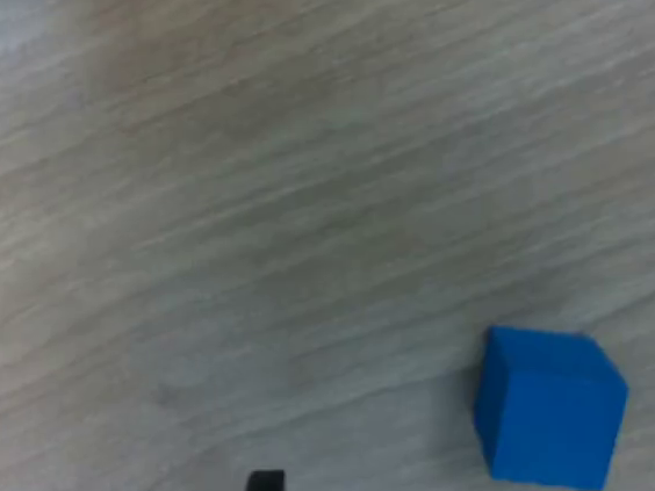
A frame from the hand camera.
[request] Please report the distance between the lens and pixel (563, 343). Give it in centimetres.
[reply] 16.7
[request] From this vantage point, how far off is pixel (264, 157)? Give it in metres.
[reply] 0.163
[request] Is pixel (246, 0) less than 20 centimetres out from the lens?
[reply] Yep
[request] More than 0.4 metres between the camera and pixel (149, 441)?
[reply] Nope
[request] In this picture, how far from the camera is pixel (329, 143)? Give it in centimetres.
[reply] 16.2
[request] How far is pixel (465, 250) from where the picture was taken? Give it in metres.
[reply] 0.168
